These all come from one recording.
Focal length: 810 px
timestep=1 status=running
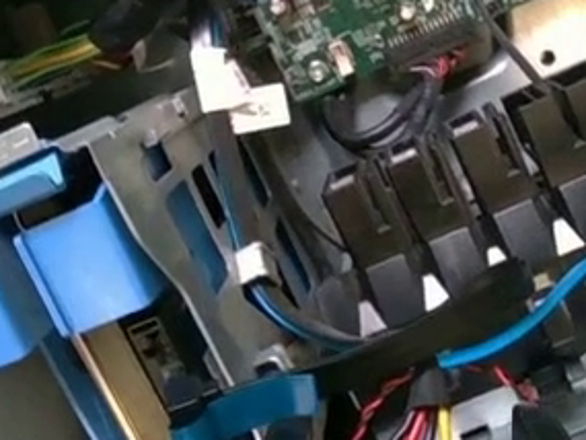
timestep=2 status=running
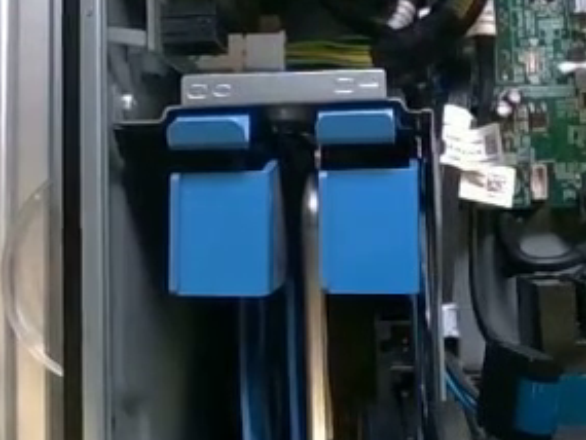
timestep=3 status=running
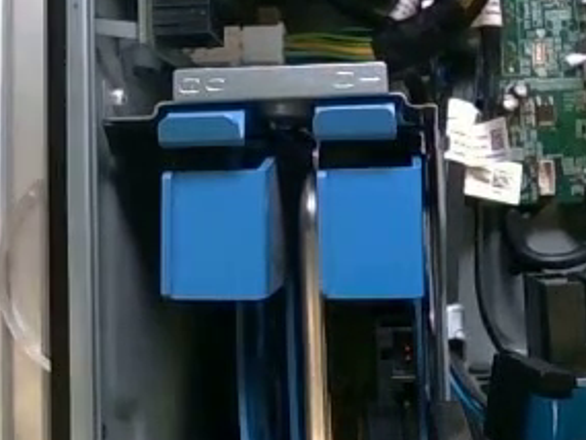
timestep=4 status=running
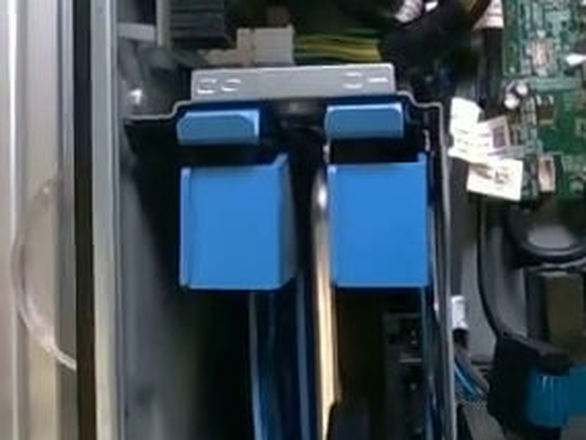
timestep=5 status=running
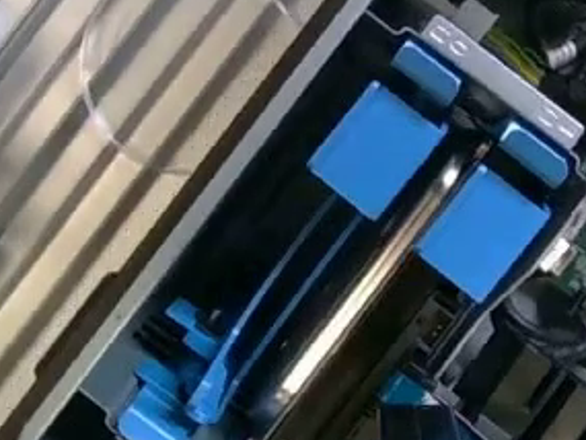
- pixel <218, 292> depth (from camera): 236 mm.
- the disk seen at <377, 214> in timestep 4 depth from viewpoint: 171 mm.
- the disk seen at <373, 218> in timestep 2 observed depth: 170 mm.
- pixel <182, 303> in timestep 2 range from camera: 219 mm.
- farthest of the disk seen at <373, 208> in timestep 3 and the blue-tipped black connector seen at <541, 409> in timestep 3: The disk.
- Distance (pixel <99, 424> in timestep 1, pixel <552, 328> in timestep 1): 125 mm.
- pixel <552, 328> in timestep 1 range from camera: 225 mm.
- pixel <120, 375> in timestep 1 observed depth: 196 mm.
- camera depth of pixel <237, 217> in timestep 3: 166 mm.
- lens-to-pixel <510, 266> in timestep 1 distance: 184 mm.
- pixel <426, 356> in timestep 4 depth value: 176 mm.
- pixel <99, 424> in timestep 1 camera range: 227 mm.
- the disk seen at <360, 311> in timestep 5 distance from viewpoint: 196 mm.
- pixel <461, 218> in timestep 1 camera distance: 235 mm.
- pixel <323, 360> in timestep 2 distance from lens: 179 mm.
